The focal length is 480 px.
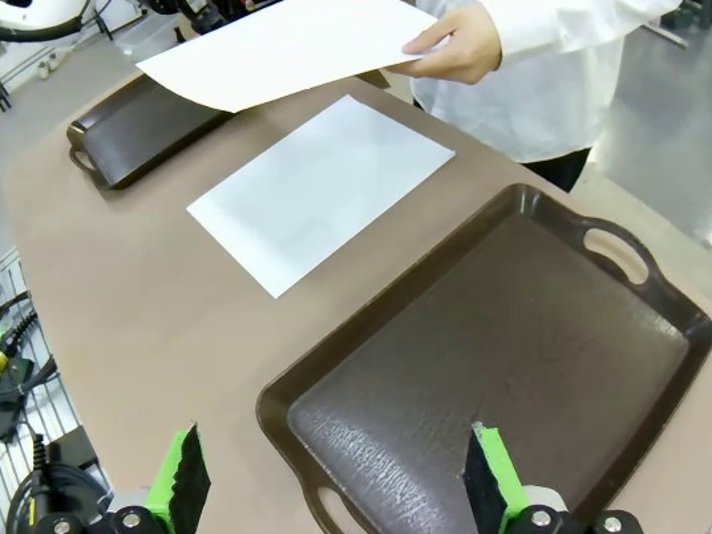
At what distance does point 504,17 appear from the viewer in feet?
1.404

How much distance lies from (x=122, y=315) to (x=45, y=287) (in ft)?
0.547

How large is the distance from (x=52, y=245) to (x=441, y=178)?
57.0cm

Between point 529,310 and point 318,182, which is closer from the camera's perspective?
point 529,310

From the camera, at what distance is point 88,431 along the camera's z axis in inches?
17.48

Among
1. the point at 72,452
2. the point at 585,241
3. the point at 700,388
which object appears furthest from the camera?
the point at 72,452

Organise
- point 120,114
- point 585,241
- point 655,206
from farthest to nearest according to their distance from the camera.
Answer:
point 655,206 → point 120,114 → point 585,241

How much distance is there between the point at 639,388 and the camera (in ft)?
1.270

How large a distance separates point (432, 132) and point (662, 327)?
1.267ft

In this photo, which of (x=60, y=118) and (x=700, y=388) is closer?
(x=700, y=388)

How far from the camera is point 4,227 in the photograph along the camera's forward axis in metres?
2.090

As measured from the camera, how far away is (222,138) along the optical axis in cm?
69.4

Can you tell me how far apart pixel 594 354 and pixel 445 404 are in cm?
15.4

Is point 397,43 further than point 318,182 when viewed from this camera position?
No

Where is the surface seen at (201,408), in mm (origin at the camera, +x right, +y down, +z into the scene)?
(-154, 140, 446)

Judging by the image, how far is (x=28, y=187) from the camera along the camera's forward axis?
28.67 inches

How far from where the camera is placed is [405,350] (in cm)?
44.7

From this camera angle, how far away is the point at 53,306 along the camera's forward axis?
21.78 inches

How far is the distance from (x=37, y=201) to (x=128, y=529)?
81.3 centimetres

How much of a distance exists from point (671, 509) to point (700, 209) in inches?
66.42

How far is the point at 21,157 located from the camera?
31.40 inches

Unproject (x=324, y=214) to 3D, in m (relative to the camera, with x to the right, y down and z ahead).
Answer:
(-0.037, -0.063, 0.570)

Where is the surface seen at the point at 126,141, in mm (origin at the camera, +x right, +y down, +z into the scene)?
(-388, -219, 736)
